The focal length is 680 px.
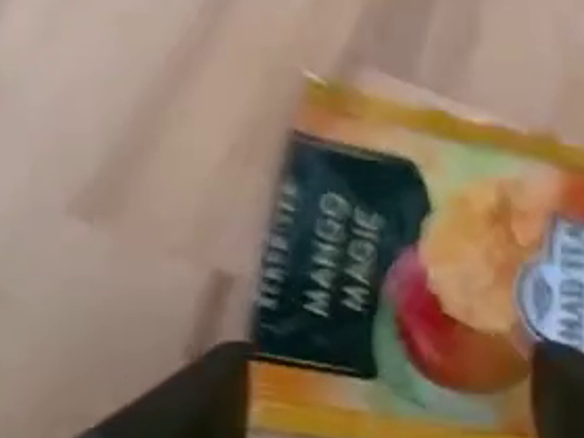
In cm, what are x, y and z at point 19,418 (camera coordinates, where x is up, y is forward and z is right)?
(-3.5, 11.9, -4.7)

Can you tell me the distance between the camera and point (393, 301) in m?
0.126

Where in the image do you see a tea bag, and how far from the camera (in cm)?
[464,274], 12.7 cm

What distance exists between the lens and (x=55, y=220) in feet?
0.421

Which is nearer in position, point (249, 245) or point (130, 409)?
point (130, 409)

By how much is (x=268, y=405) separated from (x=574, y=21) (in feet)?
0.345

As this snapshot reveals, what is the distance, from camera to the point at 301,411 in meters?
0.120

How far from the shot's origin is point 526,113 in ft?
0.461

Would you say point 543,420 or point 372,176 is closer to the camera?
point 543,420

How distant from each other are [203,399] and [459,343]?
0.060 meters

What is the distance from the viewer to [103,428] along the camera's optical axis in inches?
2.91

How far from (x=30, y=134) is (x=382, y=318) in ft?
0.247

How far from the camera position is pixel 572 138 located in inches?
5.50

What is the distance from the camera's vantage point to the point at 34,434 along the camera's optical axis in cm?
11.8

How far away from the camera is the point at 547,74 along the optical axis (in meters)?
0.143

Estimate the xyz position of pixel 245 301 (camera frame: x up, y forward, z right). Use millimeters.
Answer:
(-16, 127, -9)

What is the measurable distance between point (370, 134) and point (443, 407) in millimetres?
55
